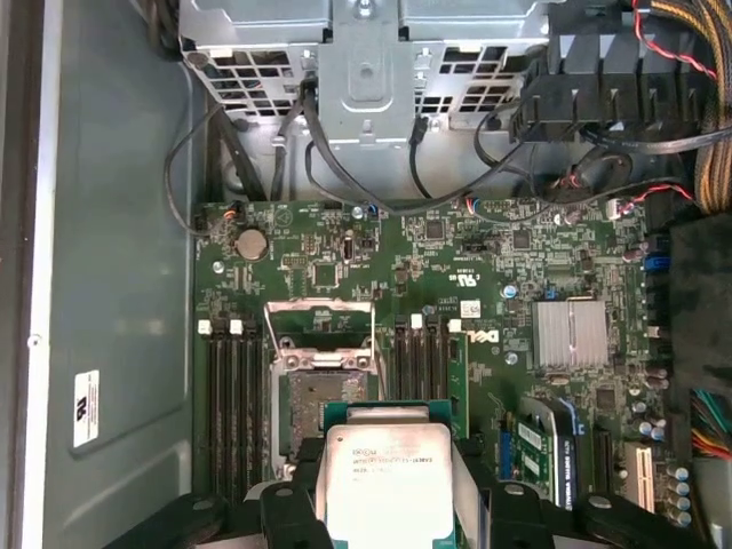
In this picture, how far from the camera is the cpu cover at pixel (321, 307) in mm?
It's roughly 303mm from the lens.
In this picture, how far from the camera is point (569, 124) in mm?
It's roughly 236mm from the lens.
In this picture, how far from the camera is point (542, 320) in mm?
It's roughly 290mm from the lens.
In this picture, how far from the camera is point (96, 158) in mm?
It's roughly 201mm from the lens.
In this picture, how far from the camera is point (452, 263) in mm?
It's roughly 304mm from the lens.
